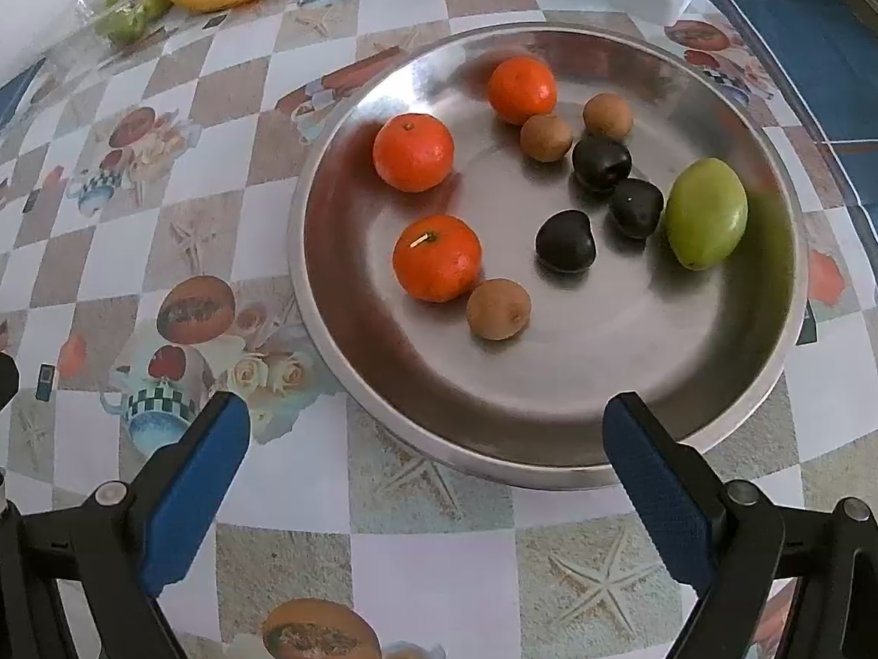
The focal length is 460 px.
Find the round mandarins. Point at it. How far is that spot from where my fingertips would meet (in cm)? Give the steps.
Where the fingertips would meet: pixel (426, 397), depth ≈ 12.9 cm
Round mandarins: pixel (437, 257), depth ≈ 18.4 cm
Forward = object depth - fingertip depth = 18.4 - 12.9 = 5.5 cm
Right of the fingertips ≈ 0.5 cm
Down from the fingertips ≈ -4.1 cm
Total distance = √(forward² + right² + down²) = √(5.5² + 0.5² + (-4.1)²) = 6.9 cm
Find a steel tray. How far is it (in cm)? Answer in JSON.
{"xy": [711, 400], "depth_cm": 14.6}
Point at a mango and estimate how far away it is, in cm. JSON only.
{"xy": [705, 214], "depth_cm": 16.7}
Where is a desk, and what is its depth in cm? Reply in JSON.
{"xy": [425, 551], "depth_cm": 16.0}
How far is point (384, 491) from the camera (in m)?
0.174
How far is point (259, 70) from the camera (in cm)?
30.5
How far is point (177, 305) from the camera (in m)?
0.231
